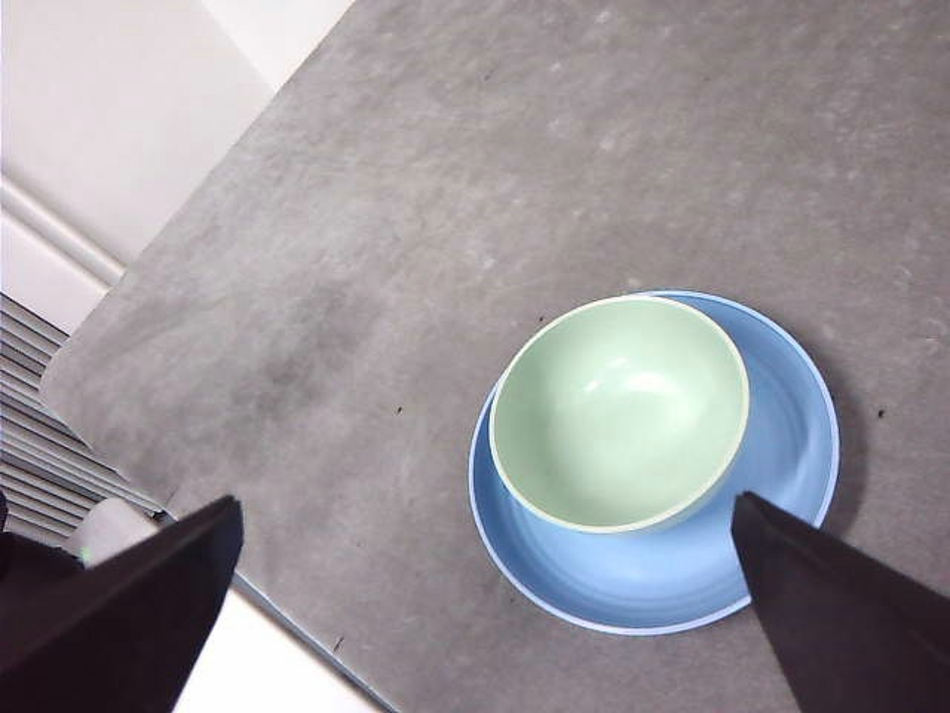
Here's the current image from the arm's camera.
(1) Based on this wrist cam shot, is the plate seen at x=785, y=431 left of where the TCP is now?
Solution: No.
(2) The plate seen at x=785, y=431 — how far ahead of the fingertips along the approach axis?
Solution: 20.8 centimetres.
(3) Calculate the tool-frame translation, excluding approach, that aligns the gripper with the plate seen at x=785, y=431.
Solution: 15.6 centimetres to the right, 9.2 centimetres down.
